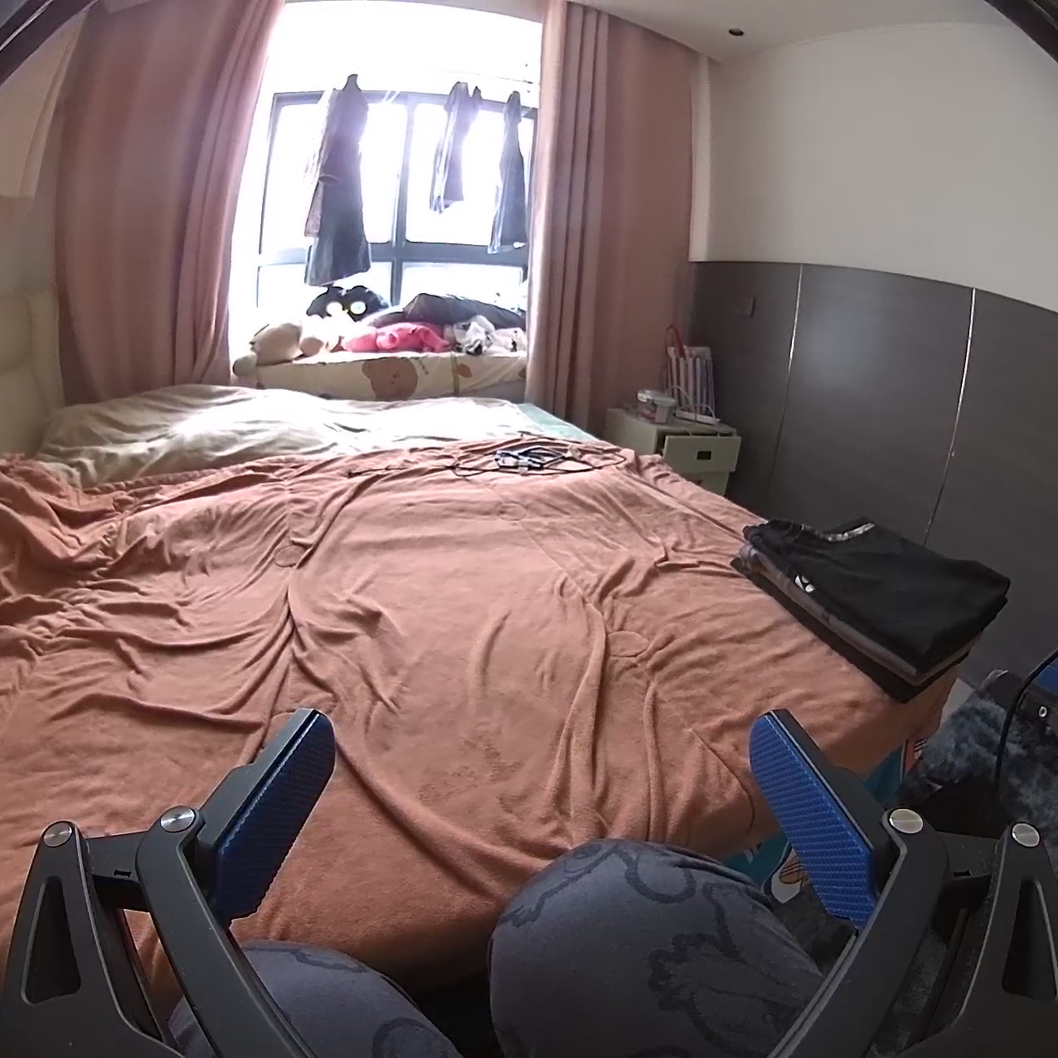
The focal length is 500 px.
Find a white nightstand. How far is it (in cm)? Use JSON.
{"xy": [703, 453], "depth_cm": 174.4}
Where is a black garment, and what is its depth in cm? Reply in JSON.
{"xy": [337, 255], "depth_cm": 159.9}
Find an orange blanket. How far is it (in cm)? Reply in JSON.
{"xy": [540, 666], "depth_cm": 48.2}
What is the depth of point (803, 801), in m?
0.088
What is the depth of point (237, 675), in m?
0.426
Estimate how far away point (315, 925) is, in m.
0.226
